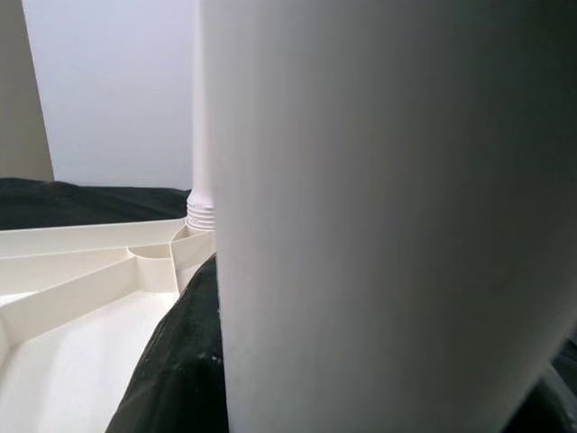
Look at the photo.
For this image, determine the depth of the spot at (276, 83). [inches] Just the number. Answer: 3.8
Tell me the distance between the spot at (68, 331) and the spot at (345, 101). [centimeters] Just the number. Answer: 35.0
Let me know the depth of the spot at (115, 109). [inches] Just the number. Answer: 20.5
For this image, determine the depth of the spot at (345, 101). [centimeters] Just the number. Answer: 4.6
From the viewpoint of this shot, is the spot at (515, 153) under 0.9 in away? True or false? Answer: False.
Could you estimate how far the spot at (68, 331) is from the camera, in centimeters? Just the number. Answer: 31.2
